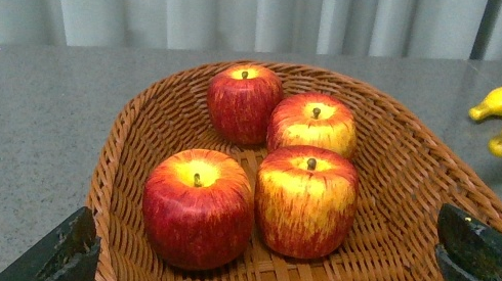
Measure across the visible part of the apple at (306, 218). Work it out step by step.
Physical span: about 7.3 cm
Opposite edges: (306, 145), (306, 259)
Span in the image = 259 - 145 = 114 px
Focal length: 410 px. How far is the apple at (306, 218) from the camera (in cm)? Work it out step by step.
Distance from the camera = focal length * physical span / span in the image = 410 * 7.3 / 114 = 26.3 cm
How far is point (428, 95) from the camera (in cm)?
52.4
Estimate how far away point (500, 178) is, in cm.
37.0
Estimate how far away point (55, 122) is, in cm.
44.7
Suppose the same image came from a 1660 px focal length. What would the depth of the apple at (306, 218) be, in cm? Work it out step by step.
Distance from the camera = focal length * physical span / span in the image = 1660 * 7.3 / 114 = 106.3 cm
